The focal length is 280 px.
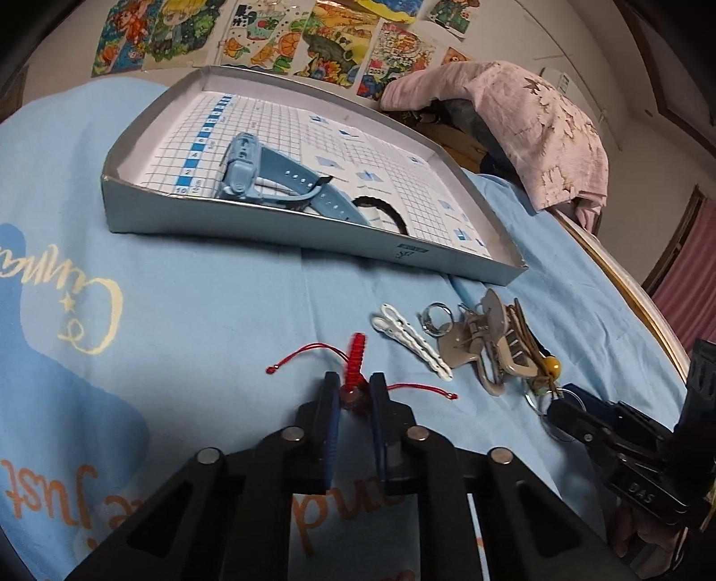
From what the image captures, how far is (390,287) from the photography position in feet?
0.57

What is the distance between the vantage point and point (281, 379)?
0.10 metres

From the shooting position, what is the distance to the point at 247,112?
203 millimetres

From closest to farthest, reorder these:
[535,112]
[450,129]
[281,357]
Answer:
[281,357] < [535,112] < [450,129]

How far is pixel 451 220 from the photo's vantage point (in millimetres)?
273

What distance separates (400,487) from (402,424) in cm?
2.3

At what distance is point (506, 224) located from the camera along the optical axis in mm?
309

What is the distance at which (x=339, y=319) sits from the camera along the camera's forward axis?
137mm

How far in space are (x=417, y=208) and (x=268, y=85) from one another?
231 mm

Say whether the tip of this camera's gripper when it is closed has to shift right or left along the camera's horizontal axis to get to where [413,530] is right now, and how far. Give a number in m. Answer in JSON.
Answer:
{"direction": "right", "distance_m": 0.022}

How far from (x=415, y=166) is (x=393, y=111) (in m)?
0.73

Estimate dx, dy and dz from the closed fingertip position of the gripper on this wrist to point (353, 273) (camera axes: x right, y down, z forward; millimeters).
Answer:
(0, -57, 36)

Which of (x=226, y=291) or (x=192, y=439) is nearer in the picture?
(x=192, y=439)

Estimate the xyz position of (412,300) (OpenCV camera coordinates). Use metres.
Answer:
(0.037, -0.007, 0.172)

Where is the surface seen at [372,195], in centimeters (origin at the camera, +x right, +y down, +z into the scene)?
(1.6, -9.8, 22.0)

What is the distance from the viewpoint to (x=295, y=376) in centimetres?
10.4

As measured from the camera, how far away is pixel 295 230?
136mm

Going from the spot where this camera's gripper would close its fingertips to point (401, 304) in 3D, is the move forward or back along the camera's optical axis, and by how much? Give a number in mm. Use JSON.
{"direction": "forward", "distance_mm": 35}

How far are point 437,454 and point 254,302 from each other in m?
0.10

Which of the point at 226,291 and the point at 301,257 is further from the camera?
the point at 301,257

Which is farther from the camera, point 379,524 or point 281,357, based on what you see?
point 281,357

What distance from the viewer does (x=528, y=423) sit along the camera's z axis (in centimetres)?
12.7

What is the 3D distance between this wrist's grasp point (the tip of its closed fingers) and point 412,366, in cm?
3.1

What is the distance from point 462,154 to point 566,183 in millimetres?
357

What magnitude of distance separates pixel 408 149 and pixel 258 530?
1.400ft

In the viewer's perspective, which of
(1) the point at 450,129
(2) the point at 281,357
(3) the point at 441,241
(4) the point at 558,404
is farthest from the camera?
(1) the point at 450,129

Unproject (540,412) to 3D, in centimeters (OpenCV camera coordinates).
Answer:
(12.0, 6.5, 13.9)
